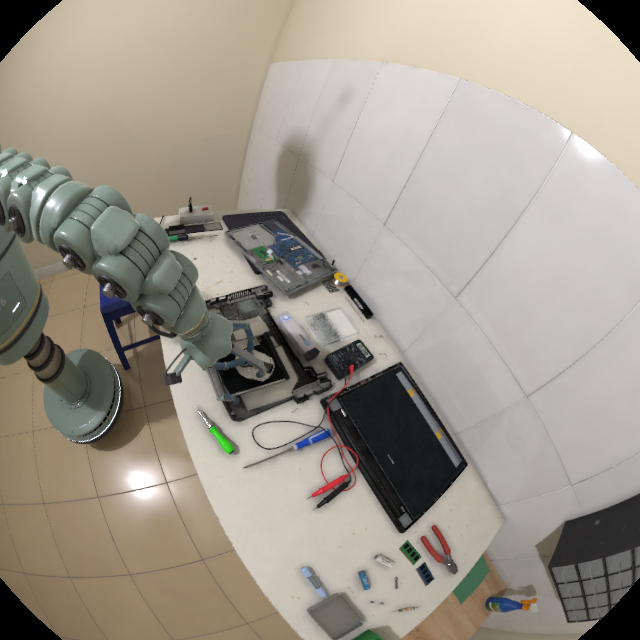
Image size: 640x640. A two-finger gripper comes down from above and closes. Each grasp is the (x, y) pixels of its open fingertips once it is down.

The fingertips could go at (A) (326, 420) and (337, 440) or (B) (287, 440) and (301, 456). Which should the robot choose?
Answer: B

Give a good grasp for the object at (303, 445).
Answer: [[298, 433], [310, 453]]

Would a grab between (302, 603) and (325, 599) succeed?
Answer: No

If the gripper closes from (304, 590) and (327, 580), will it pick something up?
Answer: Yes

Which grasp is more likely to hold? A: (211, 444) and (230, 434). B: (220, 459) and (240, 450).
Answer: A

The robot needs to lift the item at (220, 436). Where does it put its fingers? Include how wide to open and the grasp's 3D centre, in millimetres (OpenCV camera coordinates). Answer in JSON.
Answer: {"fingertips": [[200, 437], [232, 431]], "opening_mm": 68, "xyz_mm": [-204, 226, 423]}

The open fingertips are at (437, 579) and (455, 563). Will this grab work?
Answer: No

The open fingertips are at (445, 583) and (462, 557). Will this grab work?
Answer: No

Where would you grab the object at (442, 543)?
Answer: [[429, 565], [450, 540]]

